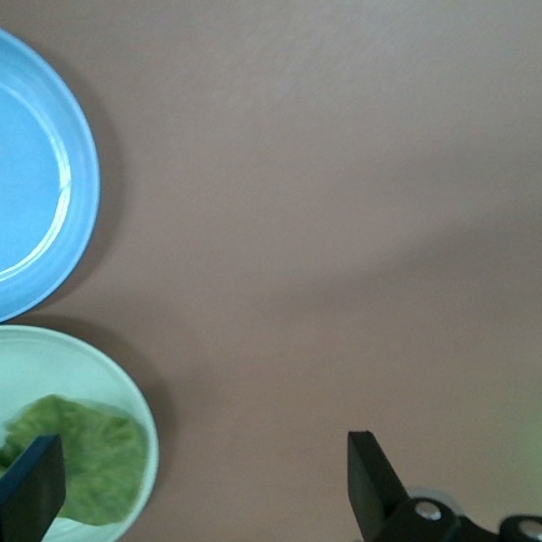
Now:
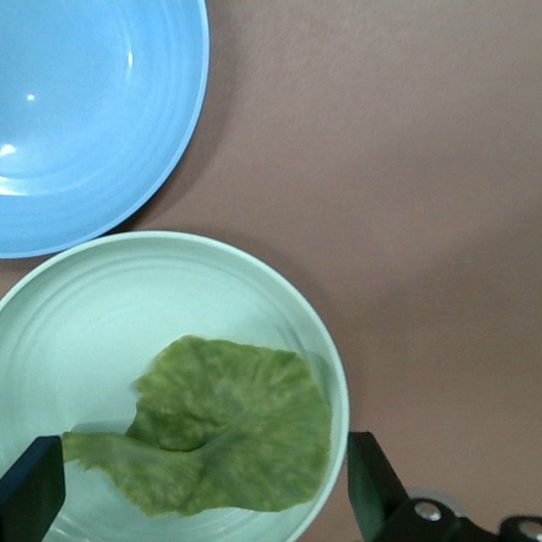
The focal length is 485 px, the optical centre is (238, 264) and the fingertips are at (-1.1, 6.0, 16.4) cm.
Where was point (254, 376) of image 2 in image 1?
[95, 430]
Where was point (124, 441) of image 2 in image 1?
out of view
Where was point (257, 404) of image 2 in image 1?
[95, 449]
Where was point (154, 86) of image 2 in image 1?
[56, 219]
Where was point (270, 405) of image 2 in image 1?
[104, 452]
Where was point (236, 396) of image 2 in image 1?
[81, 442]
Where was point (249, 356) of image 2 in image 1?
[94, 416]
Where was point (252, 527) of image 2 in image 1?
[78, 535]
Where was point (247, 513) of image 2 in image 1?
[76, 524]
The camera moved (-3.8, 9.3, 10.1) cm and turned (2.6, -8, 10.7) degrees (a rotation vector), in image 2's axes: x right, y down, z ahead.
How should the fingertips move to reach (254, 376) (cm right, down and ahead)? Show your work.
In image 1: (95, 430)
Lens distortion: small
Corrected for the turn = (95, 430) rotated by (-2.6, 8, -10.7) degrees = (199, 468)
Disparity in y = 468 - 376 = 92 px
Pixels from centre = 468 - 264 = 204 px
Depth = (focal length * move down - pixels from centre * move ahead) / disparity = (485 * 9.3 - 204 * 10.1) / 92 = (4510.5 - 2060.4) / 92 = 2450.1 / 92 = 26.6 cm
Right of the camera = (x - centre x) * depth / focal length = (254 - 238) * 26.6 / 485 = 0.9 cm
Down from the camera = (y - centre y) * depth / focal length = (376 - 264) * 26.6 / 485 = 6.1 cm
Offset = (right, down, depth) - fingertips = (0.9, 6.1, 26.6) - (-1.1, 6.0, 16.4) = (2.0, 0.1, 10.2) cm
Is that point where the fingertips would close? no
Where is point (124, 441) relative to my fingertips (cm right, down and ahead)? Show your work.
In image 1: out of view, so can't triangulate
Depth by eye ~ 25.6 cm
Right of the camera = (x - centre x) * depth / focal length = (124 - 238) * 25.6 / 485 = -6.0 cm
Down from the camera = (y - centre y) * depth / focal length = (441 - 264) * 25.6 / 485 = 9.3 cm
Offset = (right, down, depth) - fingertips = (-6.0, 9.3, 25.6) - (-1.1, 6.0, 16.4) = (-4.9, 3.3, 9.2) cm
Is that point where the fingertips would close? no
